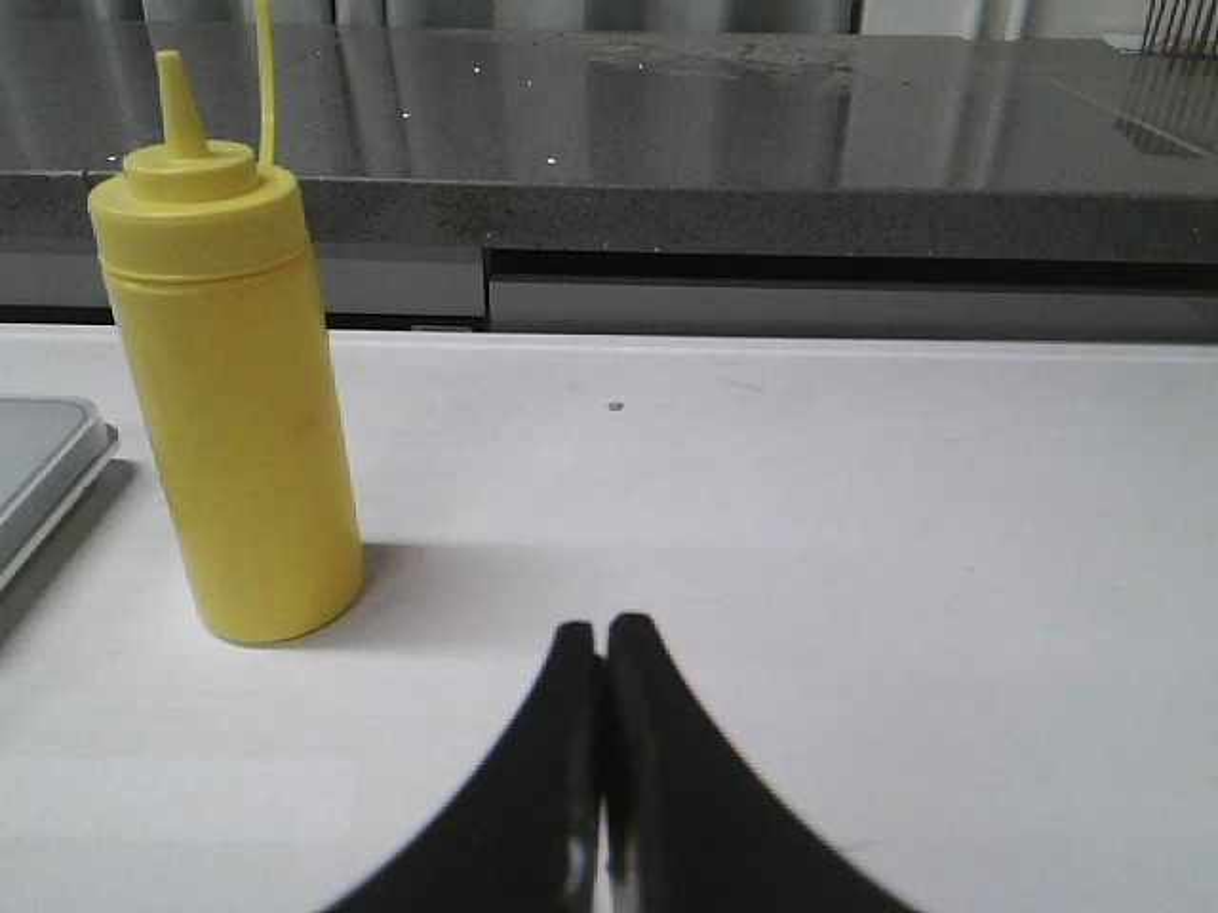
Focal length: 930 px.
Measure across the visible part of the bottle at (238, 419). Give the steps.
Real span ≈ 19.8 cm
Endpoints: (167, 52), (281, 640)
Apparent span = √((281 − 167)² + (640 − 52)²) = 599 px
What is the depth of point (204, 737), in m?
0.308
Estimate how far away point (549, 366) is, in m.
0.544
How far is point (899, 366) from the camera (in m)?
0.547
